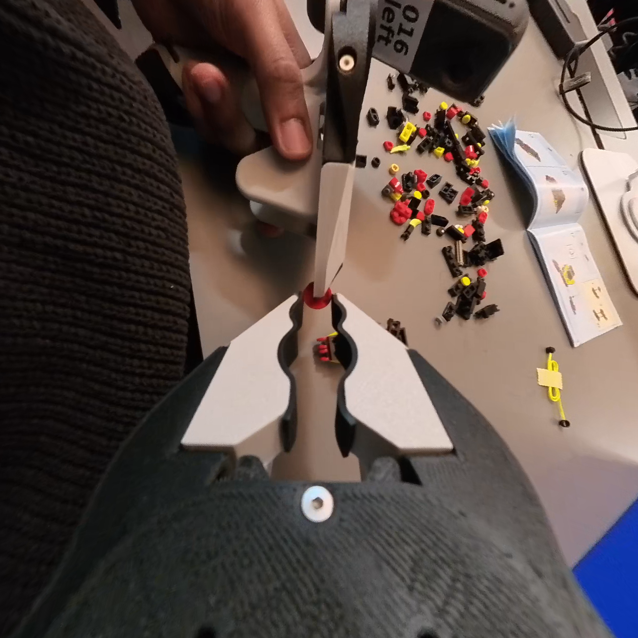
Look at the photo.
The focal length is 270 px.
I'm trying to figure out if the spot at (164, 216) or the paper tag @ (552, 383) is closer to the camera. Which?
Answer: the spot at (164, 216)
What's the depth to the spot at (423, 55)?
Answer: 15.9 cm
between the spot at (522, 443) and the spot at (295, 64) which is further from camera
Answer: the spot at (522, 443)
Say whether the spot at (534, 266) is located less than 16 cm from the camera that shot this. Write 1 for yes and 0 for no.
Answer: 0
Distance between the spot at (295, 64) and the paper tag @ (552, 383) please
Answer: 31.8 cm
